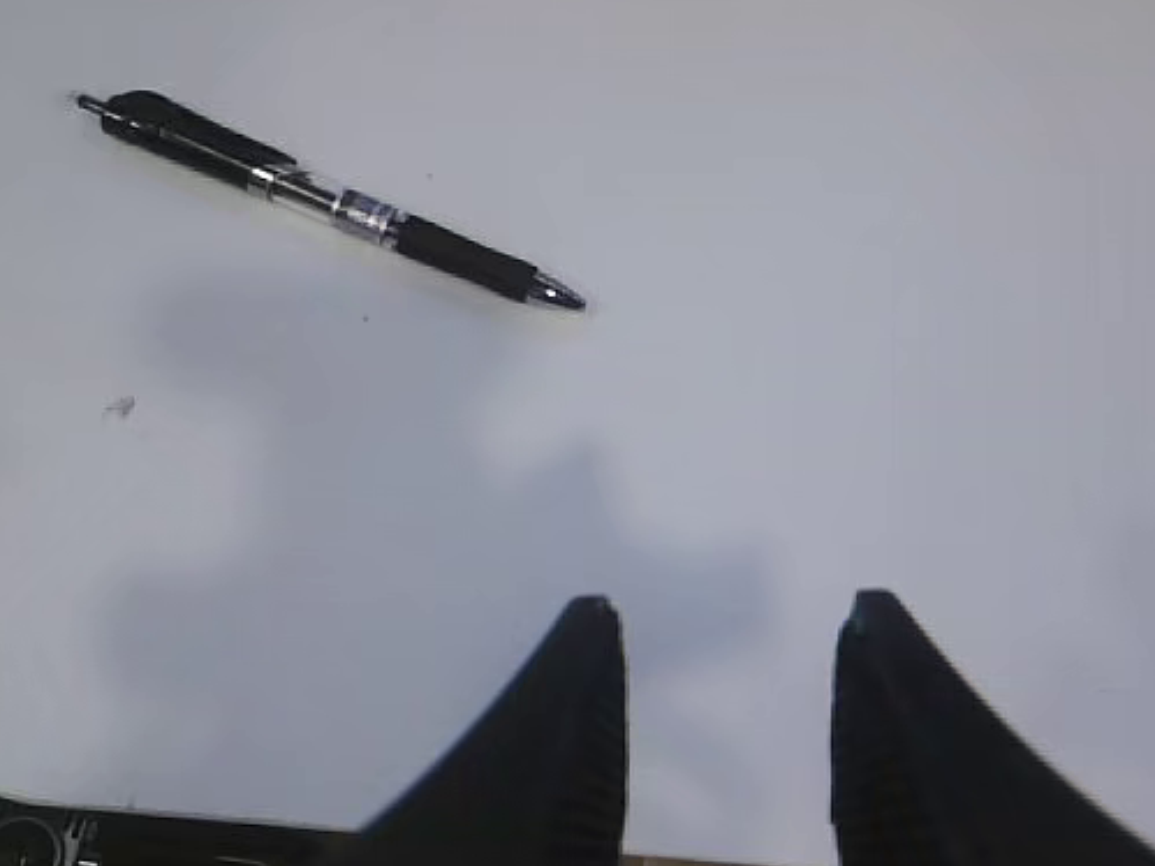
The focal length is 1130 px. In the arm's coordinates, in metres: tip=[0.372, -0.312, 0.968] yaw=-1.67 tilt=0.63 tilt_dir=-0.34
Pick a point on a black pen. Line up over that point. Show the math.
Black pen: pixel (142, 119)
Going straight down, the gripper lands at: (588, 613)
Offset right in the picture ≈ -0.122 m
Offset up in the picture ≈ 0.133 m
Picture right, in the arm's axes = (cos(yaw), sin(yaw)) = (cos(-1.67), sin(-1.67)) = (-0.099, -0.995)
Picture up, in the arm's axes = (-sin(yaw), cos(yaw)) = (0.995, -0.099)
Move = offset right · picture right + offset up · picture up = -0.122 · (-0.099, -0.995) + 0.133 · (0.995, -0.099) = (0.144, 0.108) m
Target = tip + move = (0.372, -0.312) + (0.144, 0.108) = (0.516, -0.204) m
Length of the move = √(0.144² + 0.108²) = 0.180 m
Already lined up (within 0.02 m)? 0.180 ≥ 0.02, so no
